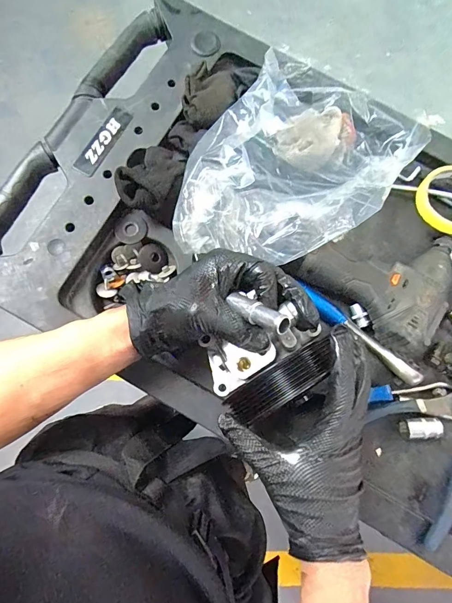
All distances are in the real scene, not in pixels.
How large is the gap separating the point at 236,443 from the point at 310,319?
12.3cm

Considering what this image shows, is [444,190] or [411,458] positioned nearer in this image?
[411,458]

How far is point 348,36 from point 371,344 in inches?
72.30

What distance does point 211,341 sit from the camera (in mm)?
364

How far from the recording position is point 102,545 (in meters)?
0.237

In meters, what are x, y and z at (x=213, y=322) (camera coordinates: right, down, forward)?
(-0.010, 0.017, 0.297)

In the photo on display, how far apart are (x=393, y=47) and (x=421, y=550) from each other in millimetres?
2020

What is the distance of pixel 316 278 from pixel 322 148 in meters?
0.152

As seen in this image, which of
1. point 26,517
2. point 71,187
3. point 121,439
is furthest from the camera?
point 71,187

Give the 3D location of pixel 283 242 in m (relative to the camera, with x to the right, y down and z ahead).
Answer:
(0.064, -0.065, 0.399)

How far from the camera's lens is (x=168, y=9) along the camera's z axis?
1.645 ft

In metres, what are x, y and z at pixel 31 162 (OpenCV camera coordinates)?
(-0.242, -0.172, 0.451)

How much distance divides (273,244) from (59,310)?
0.252 metres

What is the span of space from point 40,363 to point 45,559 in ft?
0.505

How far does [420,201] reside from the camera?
45.0 cm

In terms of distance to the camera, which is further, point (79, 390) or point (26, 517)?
point (79, 390)

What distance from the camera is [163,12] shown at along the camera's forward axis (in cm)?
50.1

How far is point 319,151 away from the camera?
0.424m

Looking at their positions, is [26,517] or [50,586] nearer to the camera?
[50,586]

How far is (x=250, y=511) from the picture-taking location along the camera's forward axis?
0.433 m

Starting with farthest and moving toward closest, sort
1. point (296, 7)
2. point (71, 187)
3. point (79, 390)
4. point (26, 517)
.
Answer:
point (296, 7) > point (71, 187) > point (79, 390) > point (26, 517)

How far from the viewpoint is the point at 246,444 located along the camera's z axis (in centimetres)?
30.9

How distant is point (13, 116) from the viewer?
1.538 meters
